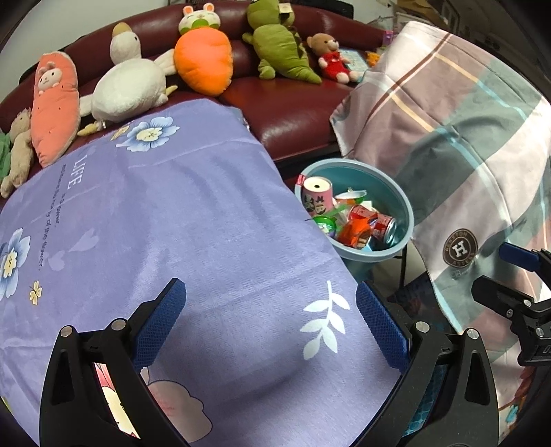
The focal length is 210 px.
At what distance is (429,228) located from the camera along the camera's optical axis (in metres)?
0.33

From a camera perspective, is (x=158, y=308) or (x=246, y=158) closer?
(x=158, y=308)

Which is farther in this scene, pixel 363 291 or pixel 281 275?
pixel 281 275

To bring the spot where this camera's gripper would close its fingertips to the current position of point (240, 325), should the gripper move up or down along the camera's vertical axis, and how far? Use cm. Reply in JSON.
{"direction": "down", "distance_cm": 5.5}

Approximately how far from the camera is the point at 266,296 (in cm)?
18.8

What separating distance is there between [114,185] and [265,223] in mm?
252

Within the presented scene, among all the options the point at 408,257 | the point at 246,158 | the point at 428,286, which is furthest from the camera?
the point at 408,257

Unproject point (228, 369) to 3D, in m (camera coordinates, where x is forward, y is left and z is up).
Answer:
(0.146, 0.034, -0.123)

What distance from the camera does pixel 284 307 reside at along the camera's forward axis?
18.2cm

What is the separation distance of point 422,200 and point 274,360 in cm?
40.9

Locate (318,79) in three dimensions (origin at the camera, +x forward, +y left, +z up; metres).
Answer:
(0.669, -0.190, 0.563)

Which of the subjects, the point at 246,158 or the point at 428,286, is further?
the point at 428,286

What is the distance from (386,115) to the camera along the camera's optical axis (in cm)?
38.1

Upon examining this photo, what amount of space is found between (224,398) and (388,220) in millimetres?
369

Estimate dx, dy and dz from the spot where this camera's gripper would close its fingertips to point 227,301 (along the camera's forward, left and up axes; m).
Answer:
(0.052, 0.039, -0.037)

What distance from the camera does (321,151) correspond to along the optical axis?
1.987 feet

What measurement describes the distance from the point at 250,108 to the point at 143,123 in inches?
12.87

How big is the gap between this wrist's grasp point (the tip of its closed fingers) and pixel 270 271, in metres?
0.07

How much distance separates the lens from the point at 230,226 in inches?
9.11

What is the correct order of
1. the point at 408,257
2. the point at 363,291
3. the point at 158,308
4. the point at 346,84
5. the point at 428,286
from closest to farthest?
1. the point at 158,308
2. the point at 363,291
3. the point at 428,286
4. the point at 408,257
5. the point at 346,84

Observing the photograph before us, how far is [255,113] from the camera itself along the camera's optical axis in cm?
56.0

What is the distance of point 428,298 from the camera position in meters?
0.47

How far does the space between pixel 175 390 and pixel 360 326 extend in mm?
181

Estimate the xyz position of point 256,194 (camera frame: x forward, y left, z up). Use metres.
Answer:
(0.260, 0.017, 0.036)

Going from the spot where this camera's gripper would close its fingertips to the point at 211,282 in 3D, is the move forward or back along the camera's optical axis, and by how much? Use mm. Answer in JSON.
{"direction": "forward", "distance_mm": 62}

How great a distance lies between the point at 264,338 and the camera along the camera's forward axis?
16.5 cm

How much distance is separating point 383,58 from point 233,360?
66.3 cm
